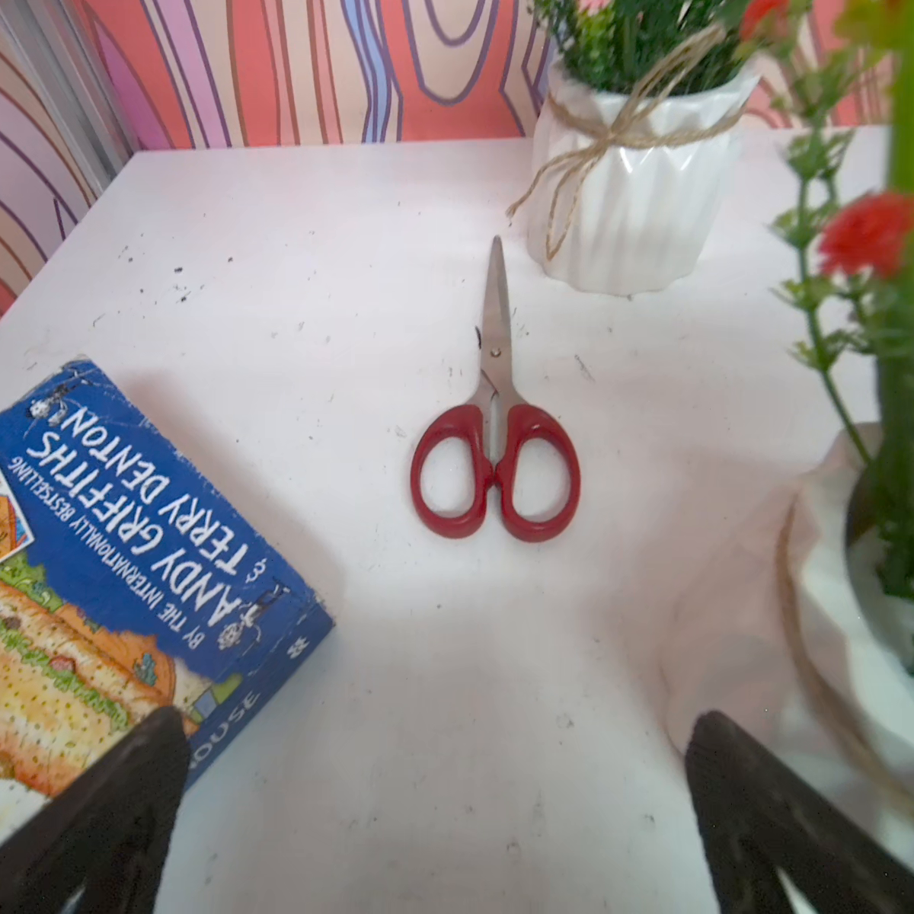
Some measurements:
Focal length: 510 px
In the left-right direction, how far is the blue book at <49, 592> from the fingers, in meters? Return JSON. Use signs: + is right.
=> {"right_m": -0.114}
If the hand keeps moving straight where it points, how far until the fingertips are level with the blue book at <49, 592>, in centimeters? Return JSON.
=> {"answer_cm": 5.7}
